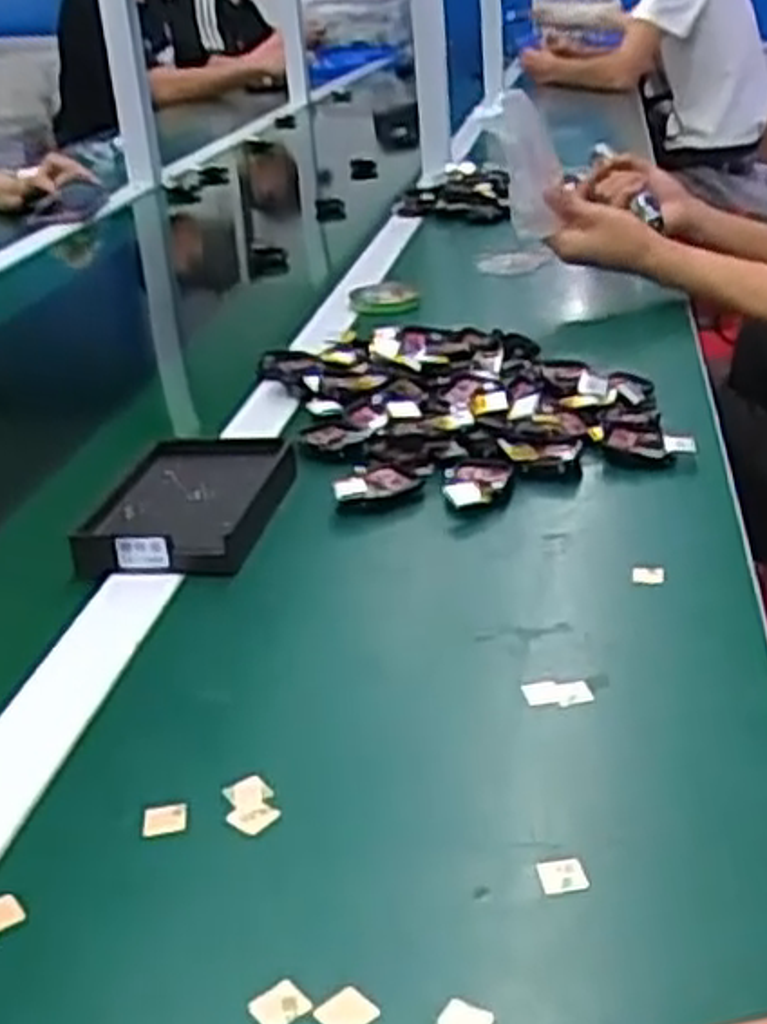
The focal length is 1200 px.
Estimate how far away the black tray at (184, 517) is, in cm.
69.2
